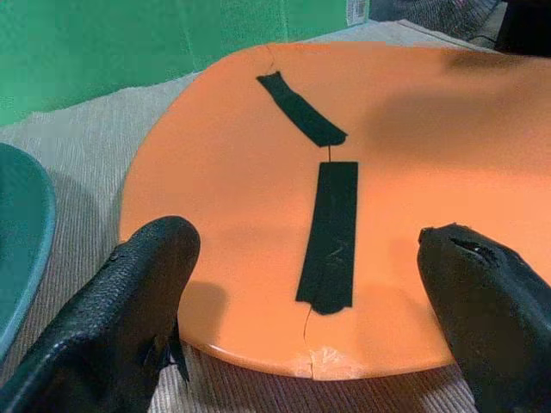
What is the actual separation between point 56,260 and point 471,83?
235mm

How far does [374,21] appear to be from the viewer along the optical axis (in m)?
0.314

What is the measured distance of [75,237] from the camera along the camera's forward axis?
15.9 cm

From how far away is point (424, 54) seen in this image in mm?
225

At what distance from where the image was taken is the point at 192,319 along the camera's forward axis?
106 millimetres

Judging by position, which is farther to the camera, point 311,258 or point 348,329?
point 311,258

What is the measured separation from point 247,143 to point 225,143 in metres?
0.011

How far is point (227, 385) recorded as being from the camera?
0.104 metres

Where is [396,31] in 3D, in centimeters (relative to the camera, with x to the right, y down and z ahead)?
(9.9, -14.6, 29.2)

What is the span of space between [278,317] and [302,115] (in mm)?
122

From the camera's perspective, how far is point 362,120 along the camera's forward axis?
0.614 ft

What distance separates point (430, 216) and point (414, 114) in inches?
3.07

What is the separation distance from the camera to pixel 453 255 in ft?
0.286

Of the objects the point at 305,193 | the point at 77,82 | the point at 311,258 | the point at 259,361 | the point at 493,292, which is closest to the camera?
the point at 493,292

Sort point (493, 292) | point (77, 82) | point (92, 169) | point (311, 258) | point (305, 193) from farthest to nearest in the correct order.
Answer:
point (77, 82)
point (92, 169)
point (305, 193)
point (311, 258)
point (493, 292)

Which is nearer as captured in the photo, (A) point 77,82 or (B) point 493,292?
(B) point 493,292

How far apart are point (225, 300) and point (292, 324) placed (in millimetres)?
23

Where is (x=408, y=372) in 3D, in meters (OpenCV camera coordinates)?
(0.037, 0.048, 0.099)

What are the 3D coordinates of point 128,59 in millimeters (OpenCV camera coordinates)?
(-108, -106, 253)

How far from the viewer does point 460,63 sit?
0.217 meters

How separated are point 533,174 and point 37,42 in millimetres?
289

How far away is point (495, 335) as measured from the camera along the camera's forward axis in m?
0.070

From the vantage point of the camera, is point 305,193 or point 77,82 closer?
point 305,193
